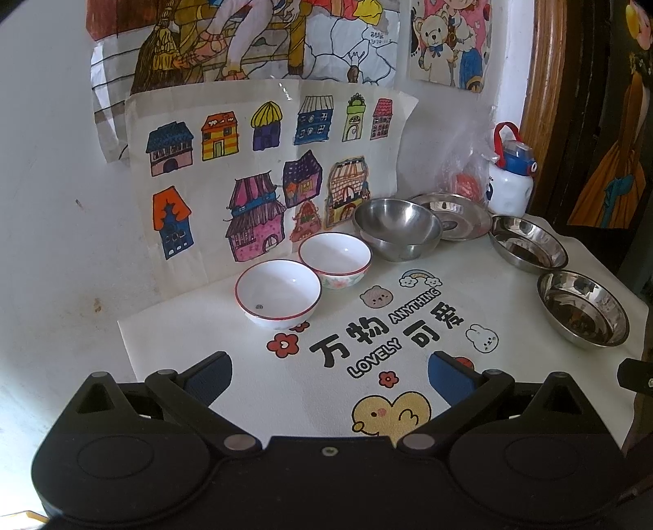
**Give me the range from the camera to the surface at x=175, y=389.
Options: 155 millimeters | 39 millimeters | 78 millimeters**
78 millimeters

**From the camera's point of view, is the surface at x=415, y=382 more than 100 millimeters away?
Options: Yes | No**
Yes

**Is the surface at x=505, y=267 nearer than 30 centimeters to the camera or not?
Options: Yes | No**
No

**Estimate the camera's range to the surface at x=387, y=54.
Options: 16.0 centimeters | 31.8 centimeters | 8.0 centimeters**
31.8 centimeters

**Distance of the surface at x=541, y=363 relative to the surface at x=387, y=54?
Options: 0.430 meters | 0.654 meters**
0.430 meters

